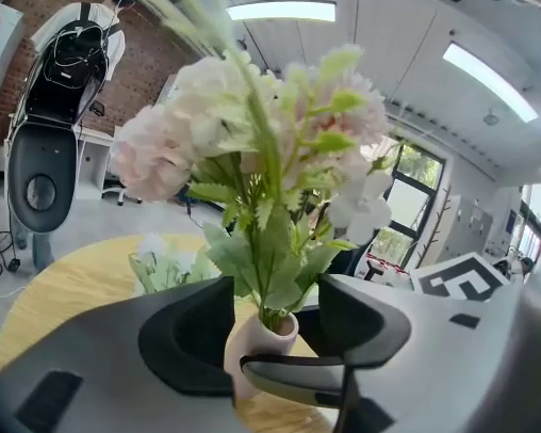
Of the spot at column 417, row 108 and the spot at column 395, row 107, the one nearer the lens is the spot at column 417, row 108.
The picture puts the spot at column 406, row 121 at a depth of 1.74 m.
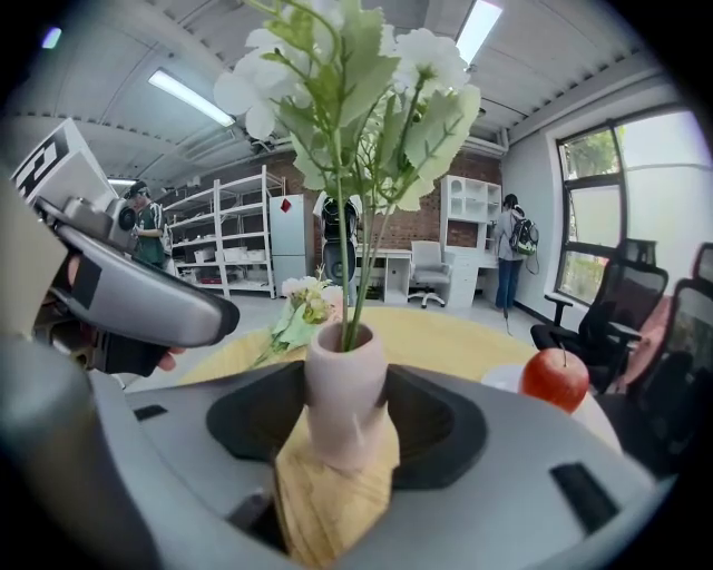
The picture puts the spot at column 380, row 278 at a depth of 2.64 m.
